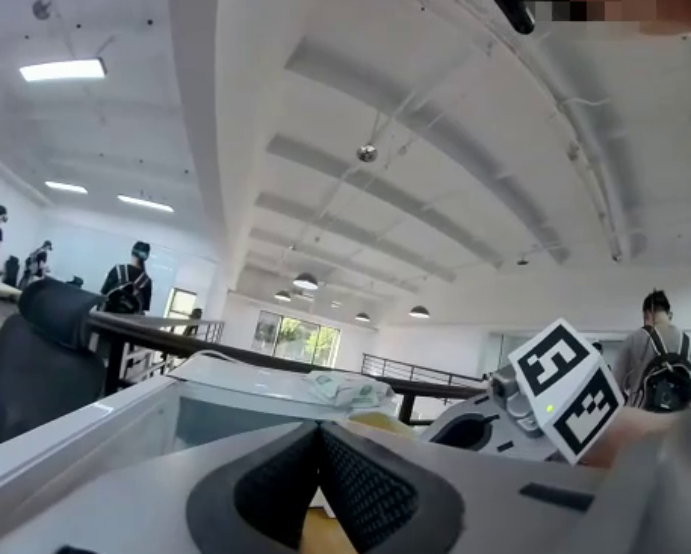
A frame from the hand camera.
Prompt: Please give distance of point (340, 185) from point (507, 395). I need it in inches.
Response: 162.1 inches

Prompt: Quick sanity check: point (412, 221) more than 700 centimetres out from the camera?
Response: nope

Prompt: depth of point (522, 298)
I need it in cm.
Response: 496.9 centimetres

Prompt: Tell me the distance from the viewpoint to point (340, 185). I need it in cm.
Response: 391.4 centimetres

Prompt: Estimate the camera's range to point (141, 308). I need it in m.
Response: 1.463 metres

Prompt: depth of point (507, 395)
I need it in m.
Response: 0.164 metres

